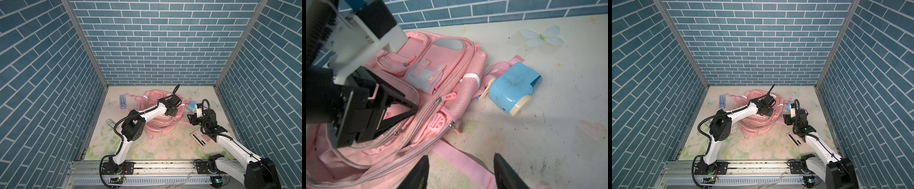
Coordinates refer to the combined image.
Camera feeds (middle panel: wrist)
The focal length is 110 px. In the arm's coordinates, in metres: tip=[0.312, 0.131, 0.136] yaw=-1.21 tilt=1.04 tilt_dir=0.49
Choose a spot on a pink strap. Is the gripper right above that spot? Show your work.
Pink strap: pixel (462, 162)
Spot straight below the gripper: (473, 164)
Gap right in the image ≈ -0.019 m
Gap up in the image ≈ 0.004 m
Image right, in the arm's axes = (cos(yaw), sin(yaw)) = (cos(-1.21), sin(-1.21)) = (0.353, -0.936)
Image up, in the arm's axes = (-sin(yaw), cos(yaw)) = (0.936, 0.353)
Move = gap right × image right + gap up × image up = -0.019 × (0.353, -0.936) + 0.004 × (0.936, 0.353) = (-0.003, 0.019) m
New position = tip + move = (0.312, 0.131) + (-0.003, 0.019) = (0.309, 0.150) m
Distance to move = √((-0.003)² + 0.019²) = 0.019 m
Lined up (within 0.02 m)? 0.019 < 0.02, so yes
